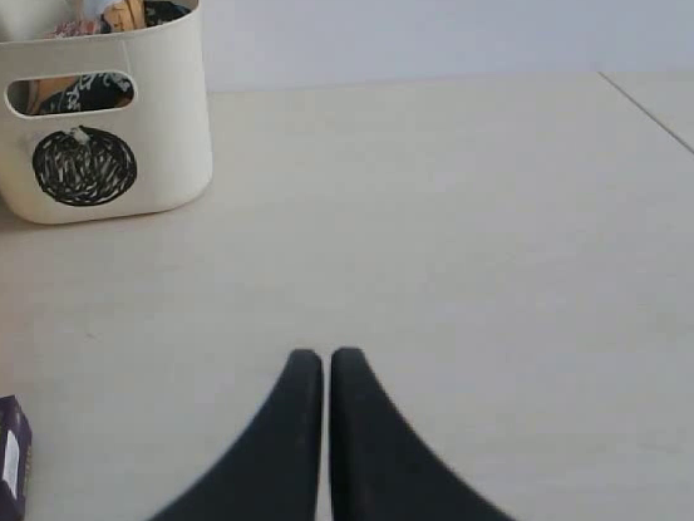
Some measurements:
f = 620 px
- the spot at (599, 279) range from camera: 0.407 m.
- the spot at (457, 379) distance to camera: 0.343 m.
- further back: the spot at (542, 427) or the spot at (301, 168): The spot at (301, 168).
